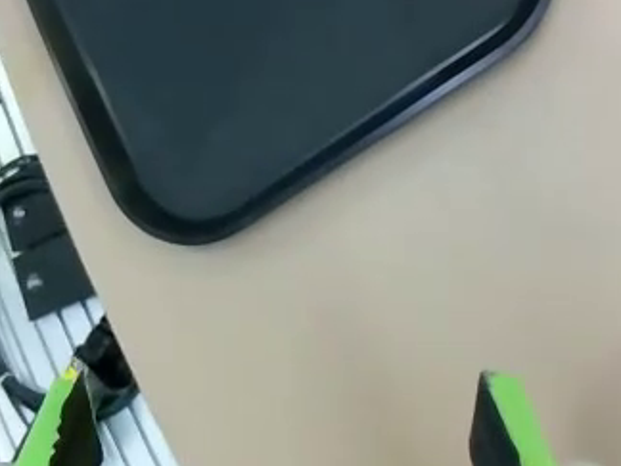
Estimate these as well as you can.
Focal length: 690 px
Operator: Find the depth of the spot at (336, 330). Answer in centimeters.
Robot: 33.6 centimeters
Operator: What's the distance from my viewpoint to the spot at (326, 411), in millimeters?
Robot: 338 millimeters
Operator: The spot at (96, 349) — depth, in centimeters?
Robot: 52.3 centimeters
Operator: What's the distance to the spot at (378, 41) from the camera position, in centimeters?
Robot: 32.1 centimeters
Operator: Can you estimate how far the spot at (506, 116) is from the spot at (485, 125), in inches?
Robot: 0.4 inches
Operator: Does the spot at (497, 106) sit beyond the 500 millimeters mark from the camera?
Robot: nope
